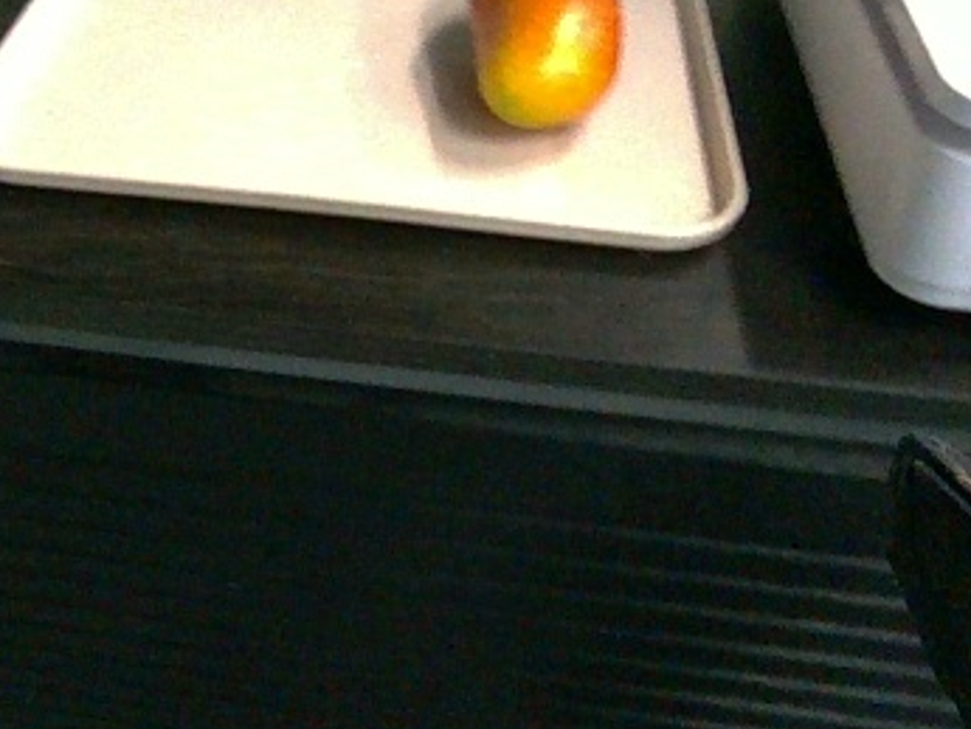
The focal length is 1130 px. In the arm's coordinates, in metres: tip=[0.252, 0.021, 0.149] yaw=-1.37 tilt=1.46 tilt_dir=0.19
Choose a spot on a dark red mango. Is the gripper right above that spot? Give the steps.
Dark red mango: at (547, 23)
Spot straight below the gripper: below the picture
Gap right in the picture ≈ 0.084 m
Gap up in the picture ≈ 0.322 m
Picture right, in the arm's axes = (cos(yaw), sin(yaw)) = (cos(-1.37), sin(-1.37)) = (0.199, -0.980)
Picture up, in the arm's axes = (-sin(yaw), cos(yaw)) = (0.980, 0.199)
Move = gap right × picture right + gap up × picture up = 0.084 × (0.199, -0.980) + 0.322 × (0.980, 0.199) = (0.332, -0.018) m
New position = tip + move = (0.252, 0.021) + (0.332, -0.018) = (0.584, 0.003) m
Distance to move = √(0.332² + (-0.018)²) = 0.332 m
Lined up (within 0.02 m)? 0.332 ≥ 0.02, so no
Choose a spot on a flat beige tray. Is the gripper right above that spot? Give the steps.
Flat beige tray: at (243, 68)
Spot straight below the gripper: below the picture
Gap right in the picture ≈ -0.034 m
Gap up in the picture ≈ 0.367 m
Picture right, in the arm's axes = (cos(yaw), sin(yaw)) = (cos(-1.37), sin(-1.37)) = (0.199, -0.980)
Picture up, in the arm's axes = (-sin(yaw), cos(yaw)) = (0.980, 0.199)
Move = gap right × picture right + gap up × picture up = -0.034 × (0.199, -0.980) + 0.367 × (0.980, 0.199) = (0.353, 0.106) m
New position = tip + move = (0.252, 0.021) + (0.353, 0.106) = (0.605, 0.127) m
Distance to move = √(0.353² + 0.106²) = 0.369 m
Lined up (within 0.02 m)? 0.369 ≥ 0.02, so no
